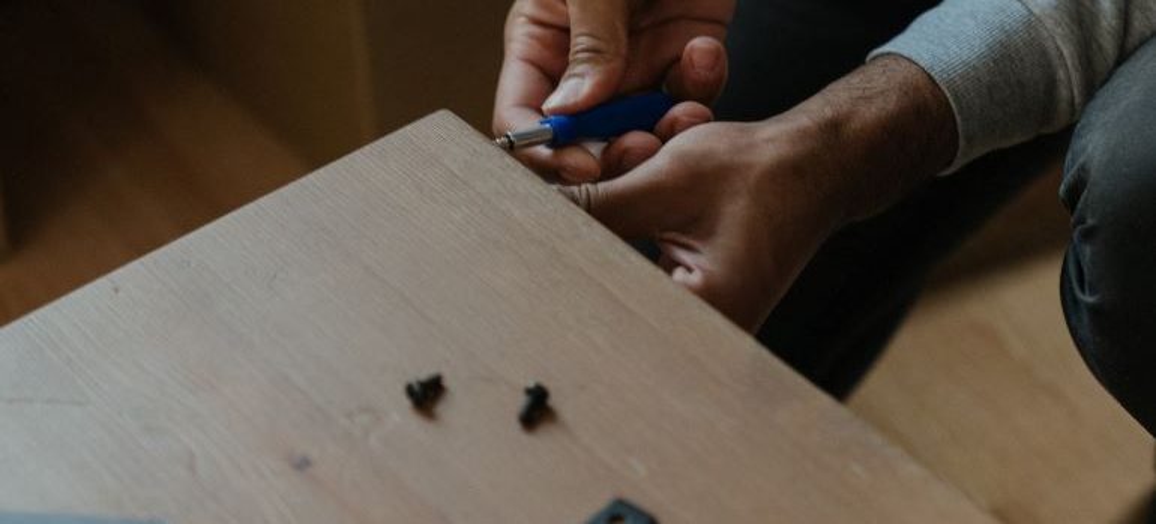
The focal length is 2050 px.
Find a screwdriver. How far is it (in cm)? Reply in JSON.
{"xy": [592, 122], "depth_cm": 123.8}
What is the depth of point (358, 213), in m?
1.031
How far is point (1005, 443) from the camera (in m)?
1.785
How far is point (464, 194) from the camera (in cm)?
104.0
